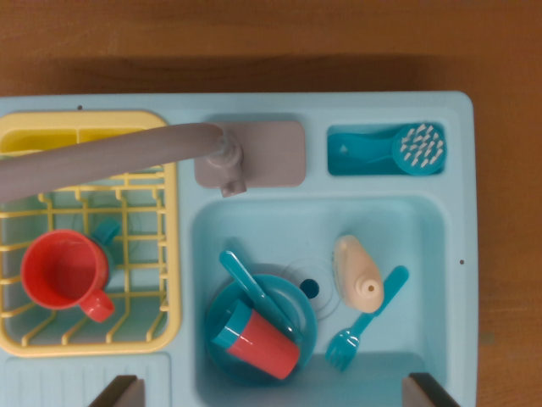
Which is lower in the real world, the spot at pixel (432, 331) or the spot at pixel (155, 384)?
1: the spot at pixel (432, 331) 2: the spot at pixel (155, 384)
1
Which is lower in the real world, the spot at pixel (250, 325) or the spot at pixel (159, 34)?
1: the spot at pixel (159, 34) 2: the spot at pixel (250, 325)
1
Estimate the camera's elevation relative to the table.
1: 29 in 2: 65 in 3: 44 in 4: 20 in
4
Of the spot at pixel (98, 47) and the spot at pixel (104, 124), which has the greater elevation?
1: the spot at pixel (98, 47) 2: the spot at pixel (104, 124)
2
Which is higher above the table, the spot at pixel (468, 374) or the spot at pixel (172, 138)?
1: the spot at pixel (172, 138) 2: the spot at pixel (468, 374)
1
